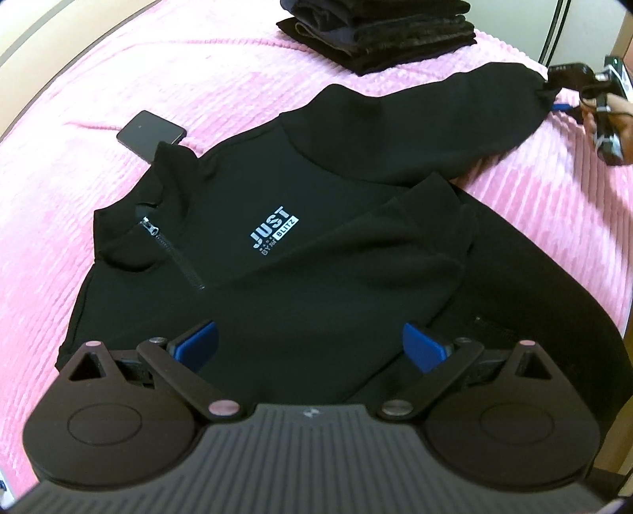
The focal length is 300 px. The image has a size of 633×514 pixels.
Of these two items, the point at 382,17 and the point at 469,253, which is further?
the point at 382,17

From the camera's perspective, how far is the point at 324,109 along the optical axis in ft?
1.079

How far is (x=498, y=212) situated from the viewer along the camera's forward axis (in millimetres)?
281

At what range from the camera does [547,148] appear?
308mm

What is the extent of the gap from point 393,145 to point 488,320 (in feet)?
0.699

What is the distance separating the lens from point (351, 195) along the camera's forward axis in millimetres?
298

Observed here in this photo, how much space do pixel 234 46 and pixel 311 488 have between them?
0.673 metres

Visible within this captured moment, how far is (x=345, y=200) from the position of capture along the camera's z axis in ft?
0.975

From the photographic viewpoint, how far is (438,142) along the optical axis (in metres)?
0.302

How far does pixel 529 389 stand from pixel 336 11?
51.1 cm

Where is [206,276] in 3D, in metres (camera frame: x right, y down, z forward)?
(-0.112, 0.015, 0.283)

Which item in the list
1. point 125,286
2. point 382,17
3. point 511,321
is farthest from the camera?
point 382,17

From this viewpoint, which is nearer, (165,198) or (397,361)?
(397,361)

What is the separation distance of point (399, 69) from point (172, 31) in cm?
69.7

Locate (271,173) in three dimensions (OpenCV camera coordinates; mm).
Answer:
(-52, -100, 321)

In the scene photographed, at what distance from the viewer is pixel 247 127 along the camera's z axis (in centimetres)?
36.3

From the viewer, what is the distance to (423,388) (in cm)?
7.2

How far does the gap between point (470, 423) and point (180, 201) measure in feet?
1.144

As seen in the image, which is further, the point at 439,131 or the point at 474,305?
the point at 439,131

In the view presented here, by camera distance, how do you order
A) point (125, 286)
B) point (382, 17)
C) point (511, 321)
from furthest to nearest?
point (382, 17) → point (125, 286) → point (511, 321)

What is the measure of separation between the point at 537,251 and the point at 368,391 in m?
0.231

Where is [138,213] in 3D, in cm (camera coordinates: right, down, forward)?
(-22.4, -6.0, 31.6)

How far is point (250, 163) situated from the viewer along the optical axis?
33.1 cm
